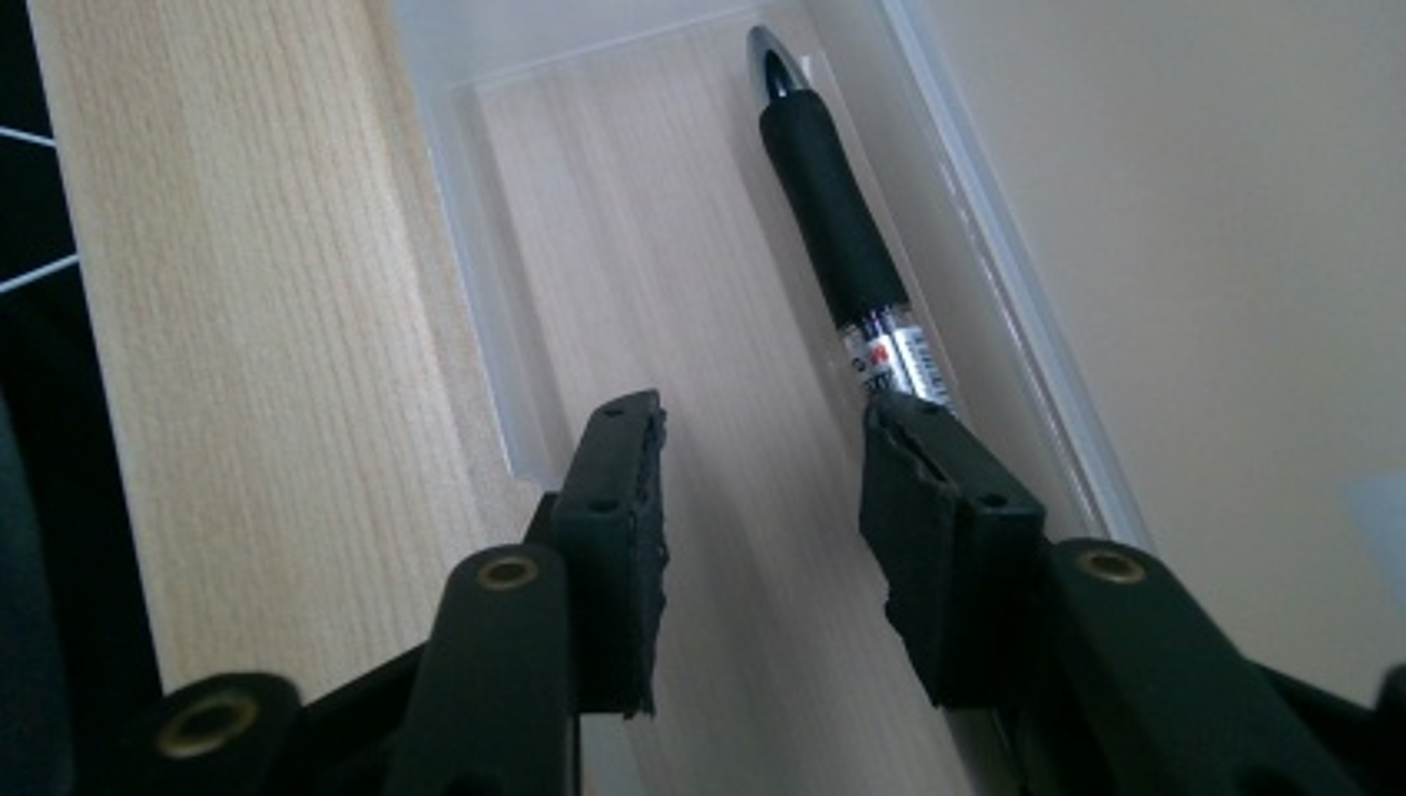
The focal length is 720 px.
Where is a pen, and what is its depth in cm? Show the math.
Position in the image: (860, 286)
Edge pixels: (803, 239), (867, 212)
Size in the image = sqrt((867 - 803)^2 + (239 - 212)^2) = 69 px
Real size: about 1.1 cm
Depth = focal length * real size / size in the image = 720 * 1.1 / 69 = 11.5 cm
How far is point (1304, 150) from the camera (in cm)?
12.8
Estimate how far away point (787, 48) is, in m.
0.129
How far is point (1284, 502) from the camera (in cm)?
11.4
